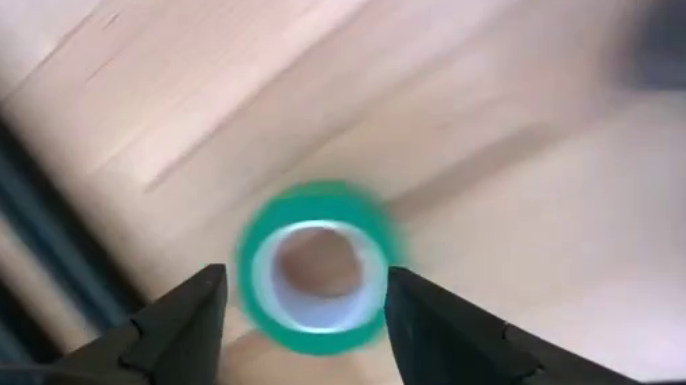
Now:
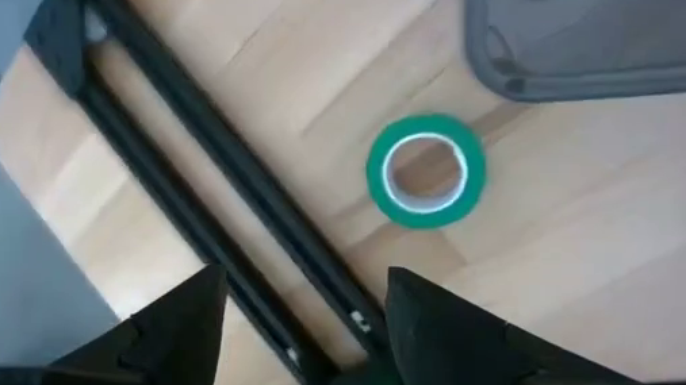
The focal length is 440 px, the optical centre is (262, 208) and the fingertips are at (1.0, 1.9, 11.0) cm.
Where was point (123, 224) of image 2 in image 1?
out of view
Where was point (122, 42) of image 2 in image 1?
out of view
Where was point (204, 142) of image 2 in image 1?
out of view
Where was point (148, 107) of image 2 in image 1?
out of view
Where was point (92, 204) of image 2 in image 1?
out of view
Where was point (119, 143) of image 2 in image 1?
out of view
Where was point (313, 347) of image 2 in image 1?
out of view
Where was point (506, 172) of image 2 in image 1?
[439, 273]
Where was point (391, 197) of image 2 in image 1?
[270, 307]
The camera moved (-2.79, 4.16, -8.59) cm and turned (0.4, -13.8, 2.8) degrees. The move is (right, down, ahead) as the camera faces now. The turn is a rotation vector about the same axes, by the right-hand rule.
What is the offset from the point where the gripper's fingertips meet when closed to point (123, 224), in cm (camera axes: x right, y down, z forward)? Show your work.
In image 1: out of view, so can't triangulate
Depth ≈ 32.4 cm
Right of the camera = (x - centre x) × depth / focal length = (123 - 262) × 32.4 / 440 = -10.2 cm
Down from the camera = (y - centre y) × depth / focal length = (224 - 208) × 32.4 / 440 = 1.2 cm
Offset = (right, down, depth) - fingertips = (-10.2, 1.2, 32.4) - (1.0, 1.9, 11.0) = (-11.2, -0.7, 21.4) cm
Between the fingers? no
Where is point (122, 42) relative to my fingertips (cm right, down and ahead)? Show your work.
In image 1: out of view, so can't triangulate
Depth ≈ 28.3 cm
Right of the camera ≈ -9.1 cm
Down from the camera ≈ -10.8 cm
Offset = (right, down, depth) - fingertips = (-9.1, -10.8, 28.3) - (1.0, 1.9, 11.0) = (-10.1, -12.7, 17.3) cm
Between the fingers? no
